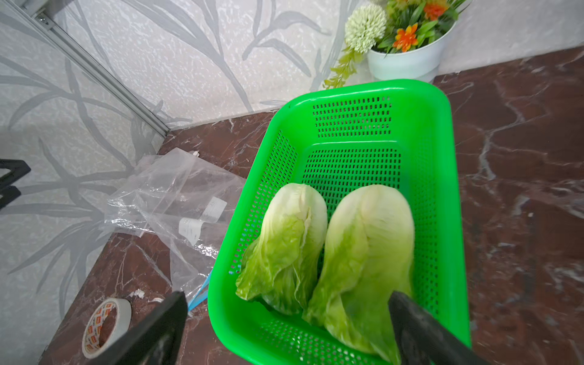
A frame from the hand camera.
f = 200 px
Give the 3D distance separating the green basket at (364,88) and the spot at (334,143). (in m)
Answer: 0.114 meters.
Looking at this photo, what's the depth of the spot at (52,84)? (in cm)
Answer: 53.8 centimeters.
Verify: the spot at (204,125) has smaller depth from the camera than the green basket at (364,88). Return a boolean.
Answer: False
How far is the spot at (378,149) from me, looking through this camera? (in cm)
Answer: 37.5 centimeters.
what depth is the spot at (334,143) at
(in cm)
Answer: 42.0 centimeters.
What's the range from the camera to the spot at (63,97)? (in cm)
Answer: 55.6 centimeters.
